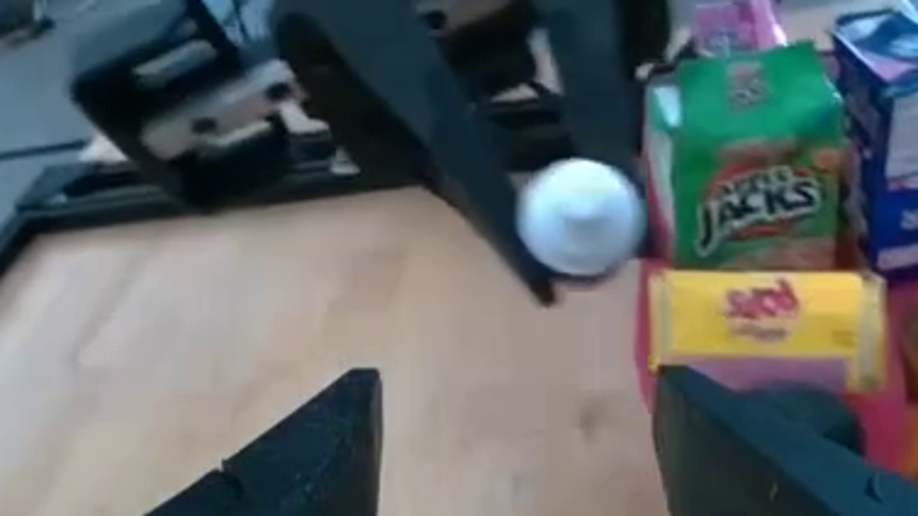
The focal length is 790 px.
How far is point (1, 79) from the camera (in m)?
3.60
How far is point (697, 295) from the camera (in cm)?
28.1
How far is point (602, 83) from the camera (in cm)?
14.5
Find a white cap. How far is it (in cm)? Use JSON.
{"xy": [583, 208], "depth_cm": 12.2}
